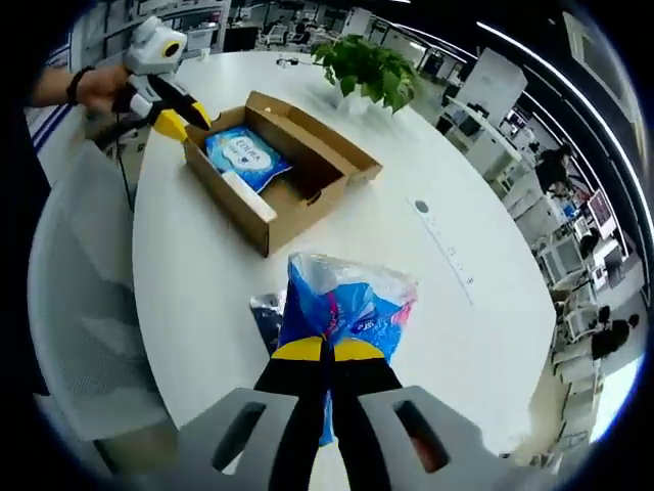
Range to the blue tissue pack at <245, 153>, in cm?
I'd estimate 36.9 centimeters.
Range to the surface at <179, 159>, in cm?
I'd estimate 36.2 centimeters.
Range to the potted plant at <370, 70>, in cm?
I'd estimate 47.9 centimeters.
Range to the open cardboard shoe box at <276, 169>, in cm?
I'd estimate 36.9 centimeters.
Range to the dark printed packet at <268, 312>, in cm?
I'd estimate 26.8 centimeters.
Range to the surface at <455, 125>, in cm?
I'd estimate 317.0 centimeters.
